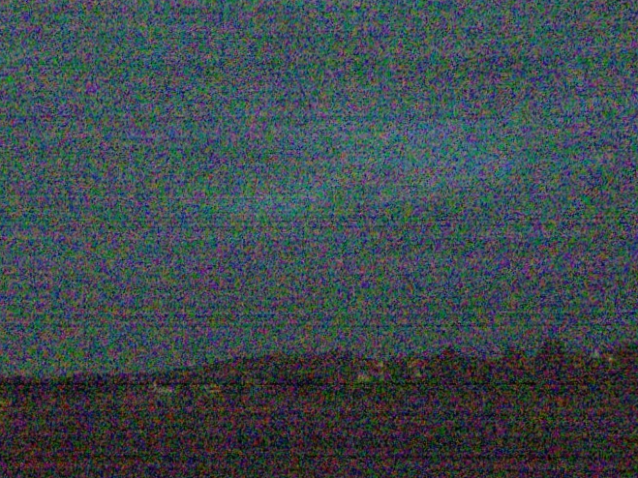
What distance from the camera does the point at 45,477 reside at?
25.4 meters

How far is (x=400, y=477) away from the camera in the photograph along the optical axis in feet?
74.9

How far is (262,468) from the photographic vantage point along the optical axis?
91.9 feet

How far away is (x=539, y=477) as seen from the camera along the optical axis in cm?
2146

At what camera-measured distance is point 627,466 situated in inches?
907

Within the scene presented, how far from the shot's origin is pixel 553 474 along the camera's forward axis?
2159cm

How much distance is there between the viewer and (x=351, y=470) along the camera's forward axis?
82.9 feet

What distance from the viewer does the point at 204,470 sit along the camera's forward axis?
2666 centimetres
